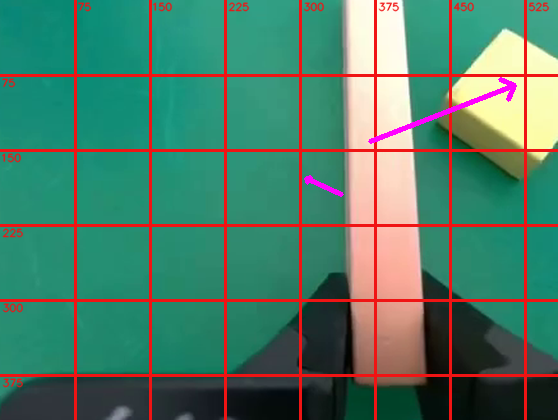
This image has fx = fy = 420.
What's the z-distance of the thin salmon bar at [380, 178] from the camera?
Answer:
Depth: 90 mm.
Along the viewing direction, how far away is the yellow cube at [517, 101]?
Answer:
The yellow cube at [517, 101] sits about 99 mm away.
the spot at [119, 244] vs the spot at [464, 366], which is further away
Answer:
The more distant is the spot at [119, 244].
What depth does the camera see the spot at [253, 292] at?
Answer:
I'd estimate 105 mm.
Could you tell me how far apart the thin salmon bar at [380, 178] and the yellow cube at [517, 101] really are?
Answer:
About 45 mm, straight-line.
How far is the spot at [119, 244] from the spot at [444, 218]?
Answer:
~87 mm
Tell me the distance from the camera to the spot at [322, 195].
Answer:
Roughly 112 mm from the viewpoint.
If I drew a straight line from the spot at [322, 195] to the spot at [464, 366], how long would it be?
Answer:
I'd say 62 mm.
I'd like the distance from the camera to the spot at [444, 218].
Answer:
Maybe 104 mm.
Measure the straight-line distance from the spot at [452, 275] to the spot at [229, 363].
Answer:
That's roughly 60 mm.
